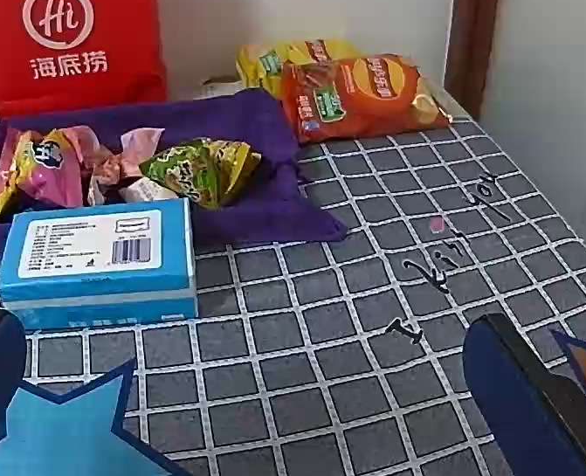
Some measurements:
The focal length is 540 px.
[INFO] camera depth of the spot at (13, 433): 32.7 cm
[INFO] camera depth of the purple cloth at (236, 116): 60.3 cm
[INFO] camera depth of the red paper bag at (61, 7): 51.3 cm
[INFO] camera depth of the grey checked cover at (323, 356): 39.7 cm
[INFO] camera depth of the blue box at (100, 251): 39.2 cm
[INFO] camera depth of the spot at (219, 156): 50.5 cm
